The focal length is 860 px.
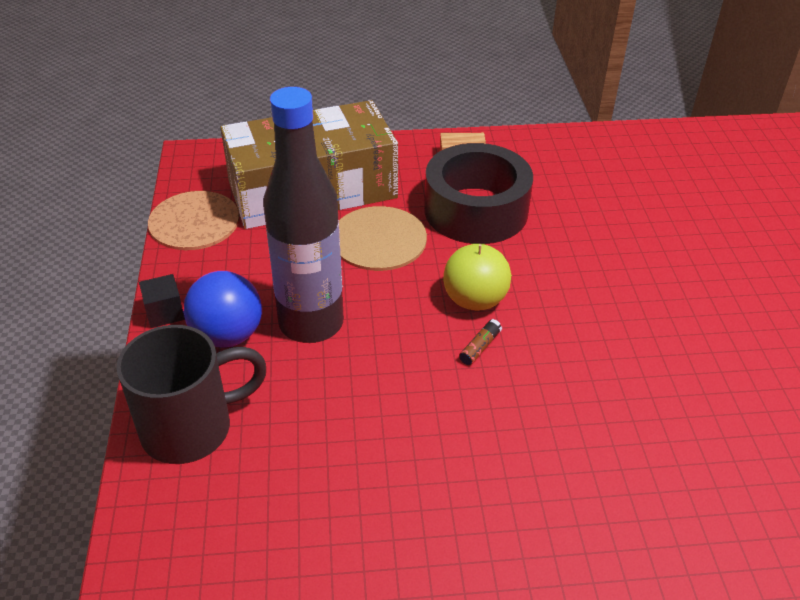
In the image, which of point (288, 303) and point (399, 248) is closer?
point (288, 303)

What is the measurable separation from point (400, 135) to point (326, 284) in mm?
338

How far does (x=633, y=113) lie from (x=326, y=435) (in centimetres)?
170.4

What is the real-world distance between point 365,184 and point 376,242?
71mm

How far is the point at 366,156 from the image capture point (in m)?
0.870

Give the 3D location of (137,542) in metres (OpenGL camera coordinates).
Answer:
(-0.191, -0.176, -0.627)

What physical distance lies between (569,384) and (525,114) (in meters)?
1.527

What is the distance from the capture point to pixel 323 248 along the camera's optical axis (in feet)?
2.296

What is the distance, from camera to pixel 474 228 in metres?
0.854

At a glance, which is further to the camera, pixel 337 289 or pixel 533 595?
pixel 337 289

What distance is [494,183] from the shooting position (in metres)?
0.922

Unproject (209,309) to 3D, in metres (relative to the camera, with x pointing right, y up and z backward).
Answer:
(-0.159, -0.008, -0.719)

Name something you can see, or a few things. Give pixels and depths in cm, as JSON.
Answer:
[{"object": "ball", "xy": [223, 308], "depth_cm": 71.9}, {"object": "mug", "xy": [191, 409], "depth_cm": 63.8}]

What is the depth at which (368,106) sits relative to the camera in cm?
92.0

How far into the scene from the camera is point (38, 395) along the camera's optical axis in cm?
149.9

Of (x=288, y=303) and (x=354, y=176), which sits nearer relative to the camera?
(x=288, y=303)

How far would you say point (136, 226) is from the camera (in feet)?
6.006

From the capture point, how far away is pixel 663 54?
2382 mm
